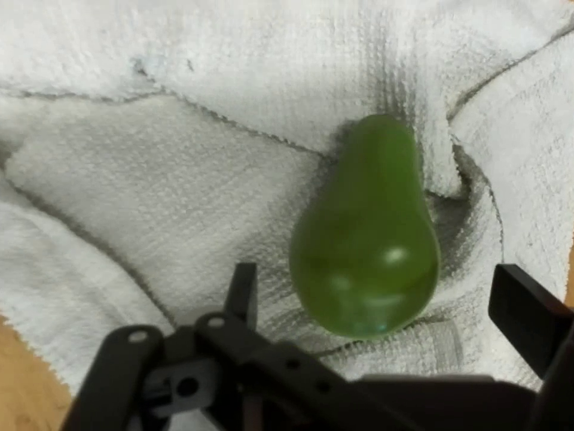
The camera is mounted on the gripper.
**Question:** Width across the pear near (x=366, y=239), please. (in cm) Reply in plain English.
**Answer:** The width across the pear near (x=366, y=239) works out to 5.6 cm.

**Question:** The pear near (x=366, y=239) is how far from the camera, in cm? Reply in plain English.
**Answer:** The distance from the camera to the pear near (x=366, y=239) is 15.6 cm.

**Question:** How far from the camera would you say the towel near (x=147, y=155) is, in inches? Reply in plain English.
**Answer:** The towel near (x=147, y=155) has a depth from the camera of 7.5 in.

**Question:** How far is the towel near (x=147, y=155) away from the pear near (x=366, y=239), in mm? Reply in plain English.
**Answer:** The distance of the towel near (x=147, y=155) from the pear near (x=366, y=239) is about 102 mm.

